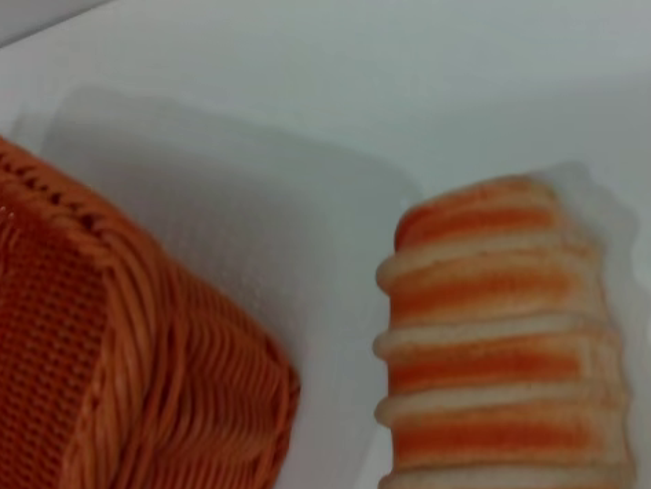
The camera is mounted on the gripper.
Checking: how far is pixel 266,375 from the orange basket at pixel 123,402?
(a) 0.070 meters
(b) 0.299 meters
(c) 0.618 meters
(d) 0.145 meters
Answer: a
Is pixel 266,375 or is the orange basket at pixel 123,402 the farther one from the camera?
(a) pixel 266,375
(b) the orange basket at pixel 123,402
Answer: a
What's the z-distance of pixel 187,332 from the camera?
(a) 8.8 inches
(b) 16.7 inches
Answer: a
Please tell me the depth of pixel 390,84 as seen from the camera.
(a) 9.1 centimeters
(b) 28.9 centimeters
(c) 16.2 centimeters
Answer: b
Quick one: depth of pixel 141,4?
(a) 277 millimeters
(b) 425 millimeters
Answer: b
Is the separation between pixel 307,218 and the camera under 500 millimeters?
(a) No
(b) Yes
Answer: b
